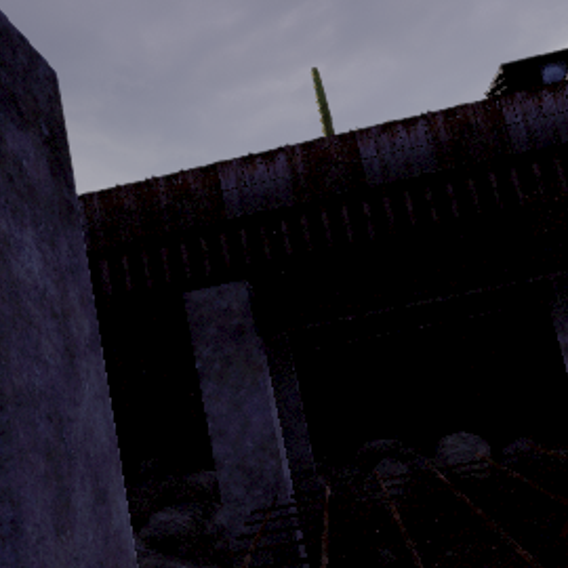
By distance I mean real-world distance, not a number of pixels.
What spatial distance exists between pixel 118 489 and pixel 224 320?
14.9 feet

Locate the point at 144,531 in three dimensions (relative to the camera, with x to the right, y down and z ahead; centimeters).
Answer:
(-248, 428, 1155)

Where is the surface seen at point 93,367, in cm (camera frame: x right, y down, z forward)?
(-51, 22, 176)

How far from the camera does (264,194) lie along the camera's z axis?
746 inches

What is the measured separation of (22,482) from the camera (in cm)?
124

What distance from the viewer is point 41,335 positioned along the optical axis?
4.81ft

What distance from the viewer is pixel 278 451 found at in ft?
20.0

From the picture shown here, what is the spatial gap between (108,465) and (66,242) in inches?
23.3

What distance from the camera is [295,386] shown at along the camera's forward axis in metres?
11.1

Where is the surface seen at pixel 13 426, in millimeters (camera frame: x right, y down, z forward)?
(-521, 270, 1255)

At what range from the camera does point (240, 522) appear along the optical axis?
6034 millimetres

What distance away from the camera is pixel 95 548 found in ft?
4.99

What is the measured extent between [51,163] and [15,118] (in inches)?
7.8

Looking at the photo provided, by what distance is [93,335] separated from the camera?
71.3 inches

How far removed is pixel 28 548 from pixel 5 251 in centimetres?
59

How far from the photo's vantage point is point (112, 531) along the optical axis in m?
1.65
